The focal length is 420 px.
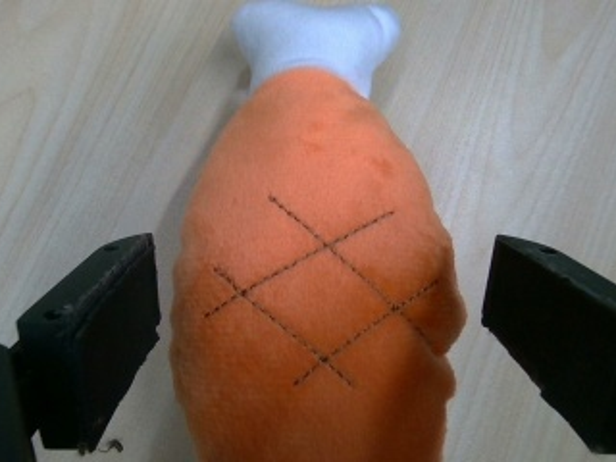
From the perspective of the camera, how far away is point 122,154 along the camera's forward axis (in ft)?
0.464

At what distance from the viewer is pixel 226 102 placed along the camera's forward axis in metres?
0.149

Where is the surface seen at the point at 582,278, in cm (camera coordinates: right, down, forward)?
(4.9, 0.8, 7.7)

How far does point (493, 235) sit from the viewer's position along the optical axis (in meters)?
0.155

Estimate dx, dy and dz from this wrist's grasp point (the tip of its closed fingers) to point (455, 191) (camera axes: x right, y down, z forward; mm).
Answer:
(50, -22, 42)

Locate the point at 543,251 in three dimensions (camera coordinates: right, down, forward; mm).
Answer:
(49, 4, 90)

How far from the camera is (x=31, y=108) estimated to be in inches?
5.48

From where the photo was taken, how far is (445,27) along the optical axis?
6.45 inches

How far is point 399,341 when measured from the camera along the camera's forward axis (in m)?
0.096

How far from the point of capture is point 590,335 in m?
0.072

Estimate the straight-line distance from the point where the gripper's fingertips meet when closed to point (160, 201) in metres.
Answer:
0.063

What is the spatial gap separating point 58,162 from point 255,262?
91 mm

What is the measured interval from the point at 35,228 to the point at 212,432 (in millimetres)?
94

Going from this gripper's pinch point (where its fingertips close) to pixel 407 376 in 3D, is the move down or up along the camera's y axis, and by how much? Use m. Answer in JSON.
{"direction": "down", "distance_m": 0.025}

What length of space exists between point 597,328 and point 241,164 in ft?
0.263

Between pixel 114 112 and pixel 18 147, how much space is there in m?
0.034

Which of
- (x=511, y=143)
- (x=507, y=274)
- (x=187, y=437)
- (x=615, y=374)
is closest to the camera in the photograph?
(x=615, y=374)

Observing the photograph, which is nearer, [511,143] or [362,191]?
[362,191]

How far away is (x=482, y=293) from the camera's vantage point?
15.2 cm

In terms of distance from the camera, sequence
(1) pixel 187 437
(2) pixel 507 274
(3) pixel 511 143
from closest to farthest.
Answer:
(2) pixel 507 274 < (1) pixel 187 437 < (3) pixel 511 143

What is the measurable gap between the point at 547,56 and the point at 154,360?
185mm

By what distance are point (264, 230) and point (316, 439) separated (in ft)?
0.155

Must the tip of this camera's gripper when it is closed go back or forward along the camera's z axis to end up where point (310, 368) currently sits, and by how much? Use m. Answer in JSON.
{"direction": "back", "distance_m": 0.022}

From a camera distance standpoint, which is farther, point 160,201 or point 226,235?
point 160,201

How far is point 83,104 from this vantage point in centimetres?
14.2

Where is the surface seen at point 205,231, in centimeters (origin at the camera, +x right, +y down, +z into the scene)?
(-2.5, 0.0, 9.9)

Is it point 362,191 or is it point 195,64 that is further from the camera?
point 195,64
